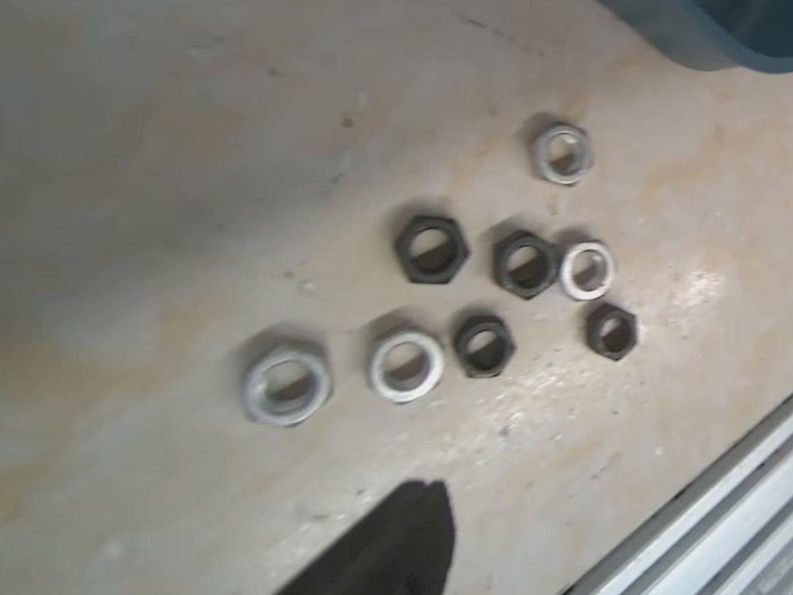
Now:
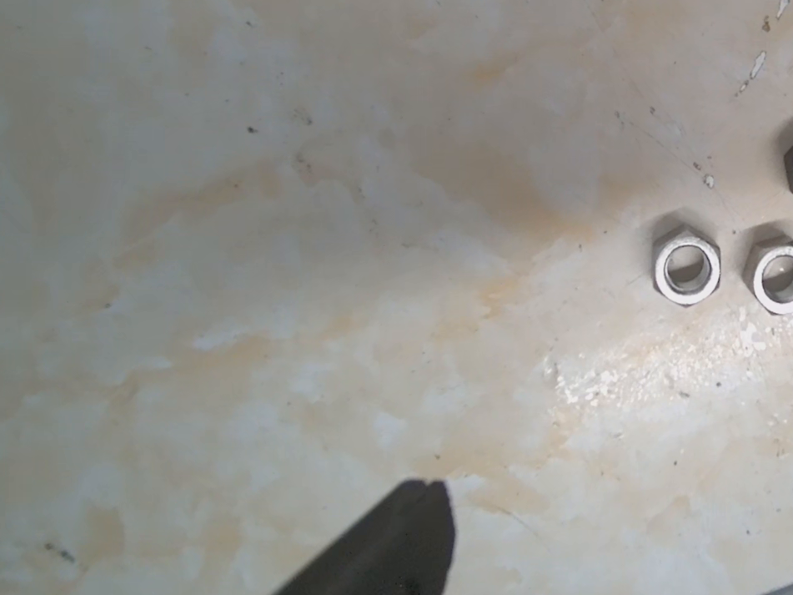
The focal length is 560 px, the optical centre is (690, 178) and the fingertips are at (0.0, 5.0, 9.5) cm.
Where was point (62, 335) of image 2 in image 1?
out of view
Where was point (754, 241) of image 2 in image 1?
[374, 336]
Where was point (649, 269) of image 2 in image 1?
[240, 399]
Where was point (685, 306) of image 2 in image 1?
[294, 426]
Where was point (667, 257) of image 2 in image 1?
[263, 380]
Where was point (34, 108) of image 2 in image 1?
out of view
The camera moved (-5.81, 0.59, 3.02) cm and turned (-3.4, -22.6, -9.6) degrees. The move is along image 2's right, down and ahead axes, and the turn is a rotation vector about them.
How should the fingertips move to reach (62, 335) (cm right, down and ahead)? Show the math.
Same point in image 1: out of view, so can't triangulate
Depth ~ 18.1 cm
Right of the camera ~ -20.4 cm
Down from the camera ~ 4.7 cm
Offset = (right, down, depth) - fingertips = (-20.4, 4.7, 18.1) - (0.0, 5.0, 9.5) = (-20.4, -0.3, 8.6) cm
Between the fingers? no
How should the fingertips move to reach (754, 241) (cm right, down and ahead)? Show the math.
Same point in image 1: (374, 336)
Lens distortion: small
With the camera's turn undone = (374, 336) rotated by (3.4, 22.6, 9.6) degrees = (609, 253)
Shift in x = 609 - 754 = -145 px
Pixels from centre = 609 - 690 = -81 px
Depth = (focal length * move right - pixels from centre * move ahead) / shift = (560 * (-5.81) - (-81) * 3.02) / (-145) = (-3253.6 - (-244.62)) / (-145) = -3008.98 / (-145) = 20.8 cm
Right of the camera = (x - centre x) * depth / focal length = (754 - 690) * 20.8 / 560 = 2.4 cm
Down from the camera = (y - centre y) * depth / focal length = (241 - 178) * 20.8 / 560 = 2.3 cm
Offset = (right, down, depth) - fingertips = (2.4, 2.3, 20.8) - (0.0, 5.0, 9.5) = (2.4, -2.7, 11.3) cm
Between the fingers? no
